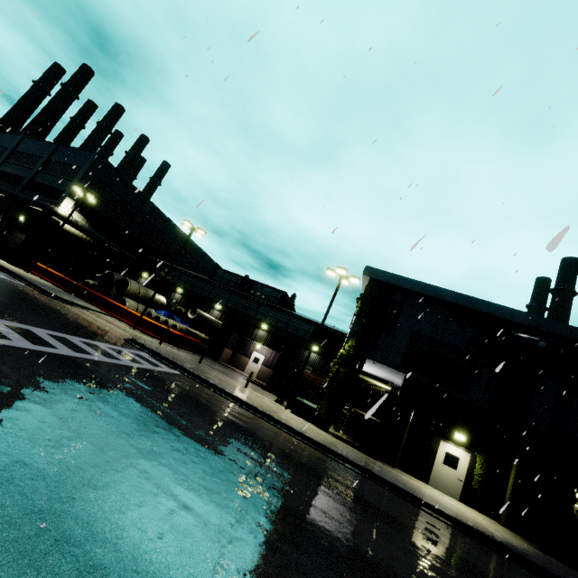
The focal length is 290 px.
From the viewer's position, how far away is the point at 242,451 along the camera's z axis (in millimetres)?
8352

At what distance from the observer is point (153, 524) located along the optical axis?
3988 millimetres

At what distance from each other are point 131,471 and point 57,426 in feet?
5.41

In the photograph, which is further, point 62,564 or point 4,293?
point 4,293

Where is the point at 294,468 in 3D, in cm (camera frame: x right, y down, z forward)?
(18, 559, 901)

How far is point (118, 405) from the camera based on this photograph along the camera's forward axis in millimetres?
7406

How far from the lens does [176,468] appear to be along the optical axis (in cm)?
572

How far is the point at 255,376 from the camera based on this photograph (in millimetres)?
31109

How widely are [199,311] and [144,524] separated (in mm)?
24539

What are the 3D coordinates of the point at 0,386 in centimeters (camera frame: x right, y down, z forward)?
(-563, 191, 564)

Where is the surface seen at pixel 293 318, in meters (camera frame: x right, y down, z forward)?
(0.43, 3.09, 30.41)

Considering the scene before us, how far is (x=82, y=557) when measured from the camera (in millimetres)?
3055

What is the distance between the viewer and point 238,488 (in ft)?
20.0

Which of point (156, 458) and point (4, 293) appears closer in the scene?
point (156, 458)

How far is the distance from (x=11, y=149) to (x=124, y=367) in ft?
151

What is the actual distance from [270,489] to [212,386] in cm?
923

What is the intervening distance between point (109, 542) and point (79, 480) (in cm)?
121

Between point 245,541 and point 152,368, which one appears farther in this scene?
point 152,368

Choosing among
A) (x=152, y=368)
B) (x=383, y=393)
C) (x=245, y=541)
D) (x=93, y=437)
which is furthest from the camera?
(x=383, y=393)

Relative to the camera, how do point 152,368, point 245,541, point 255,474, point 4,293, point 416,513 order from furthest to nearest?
1. point 4,293
2. point 152,368
3. point 416,513
4. point 255,474
5. point 245,541

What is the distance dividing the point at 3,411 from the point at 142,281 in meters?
35.3

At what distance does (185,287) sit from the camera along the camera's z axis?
35281 millimetres

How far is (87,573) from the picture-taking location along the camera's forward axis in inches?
115
